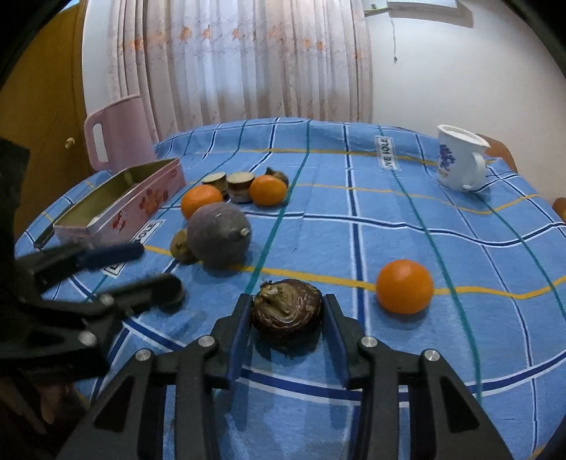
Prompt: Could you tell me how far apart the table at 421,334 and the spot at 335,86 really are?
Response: 86.0 inches.

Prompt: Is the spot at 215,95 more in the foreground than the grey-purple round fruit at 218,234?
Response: No.

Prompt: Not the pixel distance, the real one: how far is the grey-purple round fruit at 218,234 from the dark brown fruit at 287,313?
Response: 2.9 inches.

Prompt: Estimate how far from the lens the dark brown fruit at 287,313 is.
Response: 4.0 inches.

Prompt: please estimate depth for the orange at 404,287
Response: 4.4 inches.

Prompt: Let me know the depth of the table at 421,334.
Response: 4.2 inches.

